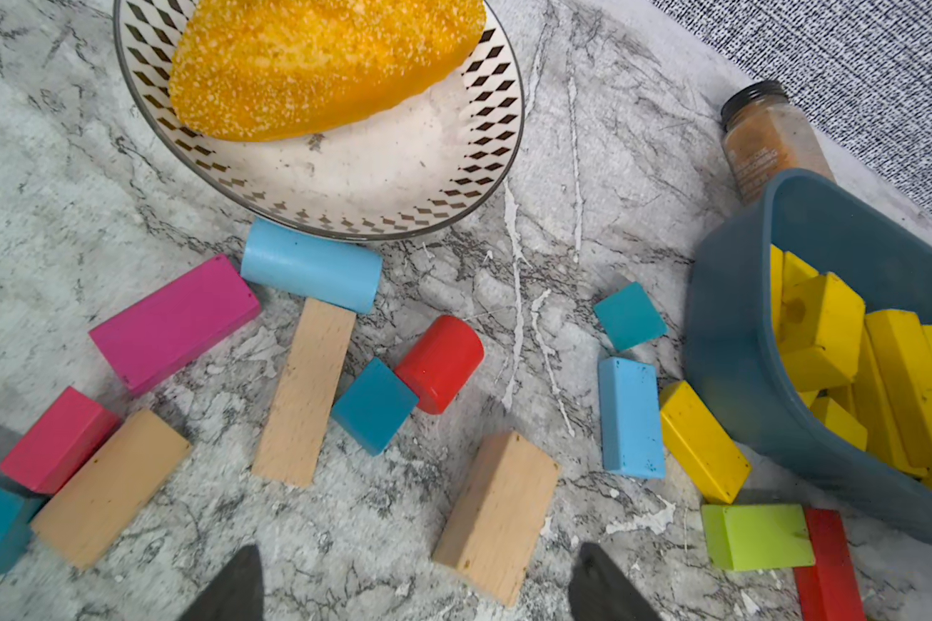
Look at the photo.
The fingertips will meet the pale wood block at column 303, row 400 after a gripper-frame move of 45 mm left, 41 mm down and 99 mm forward.
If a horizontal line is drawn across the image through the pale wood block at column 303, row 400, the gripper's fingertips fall below it.
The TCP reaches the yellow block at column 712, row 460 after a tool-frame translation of 163 mm right, 104 mm down and 131 mm forward.
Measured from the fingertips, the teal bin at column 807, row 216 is 357 mm away.
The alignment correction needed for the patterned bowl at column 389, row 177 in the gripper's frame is 11 mm left and 23 mm up.
